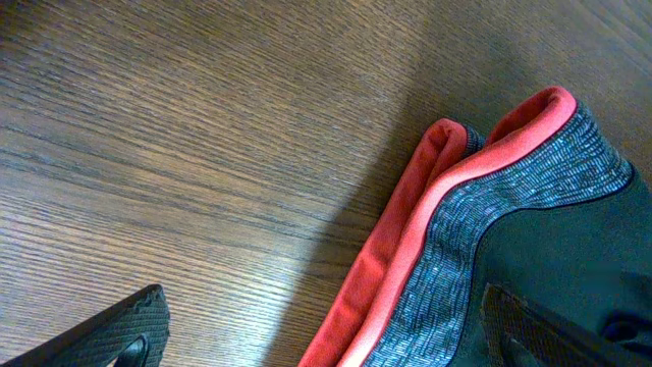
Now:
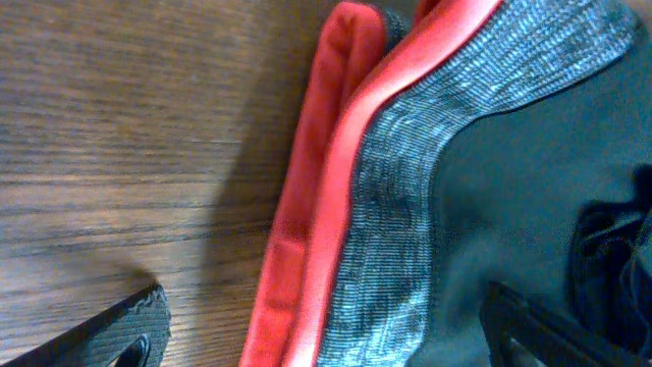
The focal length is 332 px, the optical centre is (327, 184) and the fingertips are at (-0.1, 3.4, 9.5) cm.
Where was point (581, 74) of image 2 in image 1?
[592, 195]
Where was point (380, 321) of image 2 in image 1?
[426, 330]
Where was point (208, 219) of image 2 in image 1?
[325, 230]
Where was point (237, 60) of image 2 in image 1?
[372, 138]
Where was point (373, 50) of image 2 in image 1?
[458, 150]
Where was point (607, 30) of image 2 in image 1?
[610, 172]
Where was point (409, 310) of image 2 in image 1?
[447, 330]
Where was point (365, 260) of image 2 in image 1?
[425, 282]
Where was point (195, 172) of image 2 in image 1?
[327, 197]
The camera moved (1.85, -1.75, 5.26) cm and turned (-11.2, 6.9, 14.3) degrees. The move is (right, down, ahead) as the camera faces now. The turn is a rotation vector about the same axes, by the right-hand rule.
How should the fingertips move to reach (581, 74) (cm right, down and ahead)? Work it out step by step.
In image 1: (592, 195)
Lens distortion: small
Corrected for the turn = (592, 195) rotated by (11.2, -6.9, -14.3) degrees = (526, 74)
Parallax in x = 526 - 581 = -55 px
Pixels from centre = 526 - 327 = 199 px
Depth = (focal length · move right - pixels from centre · move ahead) / parallax = (332 · 1.85 - 199 · 5.26) / (-55) = (614.2 - 1046.74) / (-55) = -432.54 / (-55) = 7.9 cm
Right of the camera = (x - centre x) · depth / focal length = (581 - 327) · 7.9 / 332 = 6.0 cm
Down from the camera = (y - centre y) · depth / focal length = (74 - 184) · 7.9 / 332 = -2.6 cm
Offset = (right, down, depth) - fingertips = (6.0, -2.6, 7.9) - (-0.1, 3.4, 9.5) = (6.1, -6.0, -1.6) cm
Between the fingers? no
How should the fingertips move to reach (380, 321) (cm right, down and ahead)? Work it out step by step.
In image 1: (426, 330)
Lens distortion: small
Corrected for the turn = (426, 330) rotated by (11.2, -6.9, -14.3) degrees = (402, 234)
Parallax in y = 234 - 321 = -87 px
Pixels from centre = 234 - 184 = 50 px
Depth = (focal length · move down - pixels from centre · move ahead) / parallax = (332 · (-1.75) - 50 · 5.26) / (-87) = (-581 - 263) / (-87) = -844 / (-87) = 9.7 cm
Right of the camera = (x - centre x) · depth / focal length = (380 - 327) · 9.7 / 332 = 1.5 cm
Down from the camera = (y - centre y) · depth / focal length = (321 - 184) · 9.7 / 332 = 4.0 cm
Offset = (right, down, depth) - fingertips = (1.5, 4.0, 9.7) - (-0.1, 3.4, 9.5) = (1.6, 0.6, 0.2) cm
Between the fingers? yes
